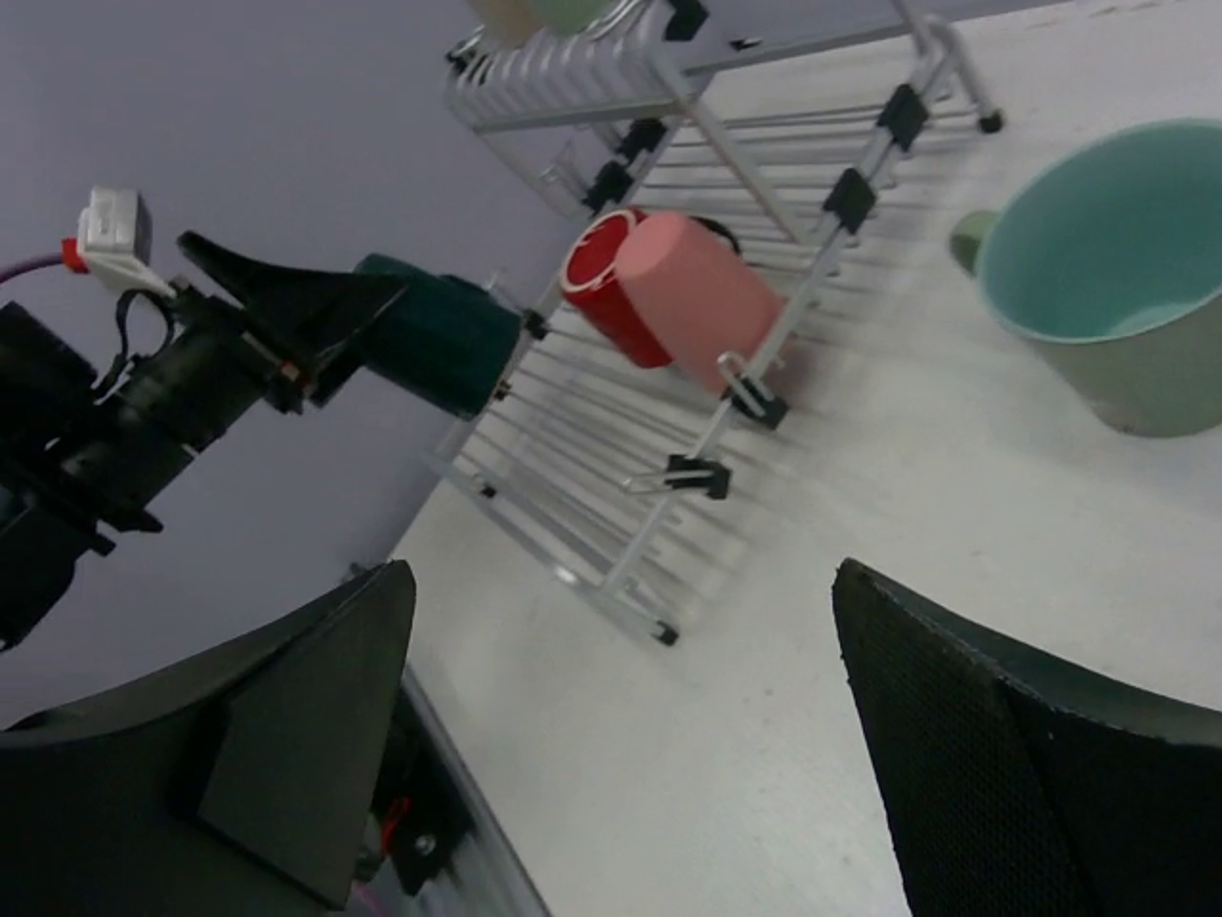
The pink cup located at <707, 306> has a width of 2.7 in.
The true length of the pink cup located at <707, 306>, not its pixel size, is 4.1 in.
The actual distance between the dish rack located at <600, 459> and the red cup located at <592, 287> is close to 6.7 in.
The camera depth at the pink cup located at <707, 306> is 17.5 in.
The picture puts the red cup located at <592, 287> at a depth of 19.9 in.
